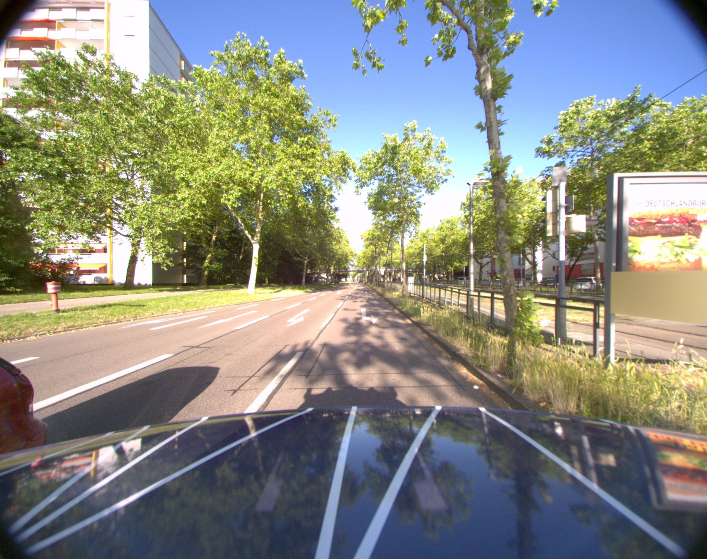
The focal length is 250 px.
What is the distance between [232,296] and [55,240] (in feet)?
33.8

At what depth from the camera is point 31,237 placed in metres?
14.3

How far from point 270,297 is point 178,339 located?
14.9 metres

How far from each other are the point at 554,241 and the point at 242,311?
14441 millimetres

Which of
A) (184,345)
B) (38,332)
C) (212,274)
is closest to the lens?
(184,345)

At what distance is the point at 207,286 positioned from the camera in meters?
30.8

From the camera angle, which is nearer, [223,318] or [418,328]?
[418,328]

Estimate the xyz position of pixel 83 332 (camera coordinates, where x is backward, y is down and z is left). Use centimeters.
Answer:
(-885, 179, 966)

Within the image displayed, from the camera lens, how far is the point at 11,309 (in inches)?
446

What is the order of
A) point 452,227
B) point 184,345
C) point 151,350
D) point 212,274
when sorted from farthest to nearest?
point 452,227 > point 212,274 > point 184,345 > point 151,350

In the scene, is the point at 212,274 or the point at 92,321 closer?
the point at 92,321

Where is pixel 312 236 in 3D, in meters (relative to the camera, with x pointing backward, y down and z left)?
(-41.77, -7.72, 7.09)

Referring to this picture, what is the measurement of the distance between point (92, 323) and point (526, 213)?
46.6ft

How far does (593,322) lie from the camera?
11.6 feet

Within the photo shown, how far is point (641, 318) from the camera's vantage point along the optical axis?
10.4ft

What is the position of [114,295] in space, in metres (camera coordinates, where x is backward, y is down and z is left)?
(-17.14, 0.89, 16.56)

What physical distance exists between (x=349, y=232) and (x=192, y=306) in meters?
66.1

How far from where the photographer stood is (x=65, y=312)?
10383 mm

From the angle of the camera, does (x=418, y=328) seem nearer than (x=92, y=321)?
Yes

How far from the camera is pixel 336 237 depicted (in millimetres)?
38514

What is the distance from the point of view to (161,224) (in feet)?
53.8

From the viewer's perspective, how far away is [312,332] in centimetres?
824

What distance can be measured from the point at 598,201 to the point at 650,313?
2125 centimetres
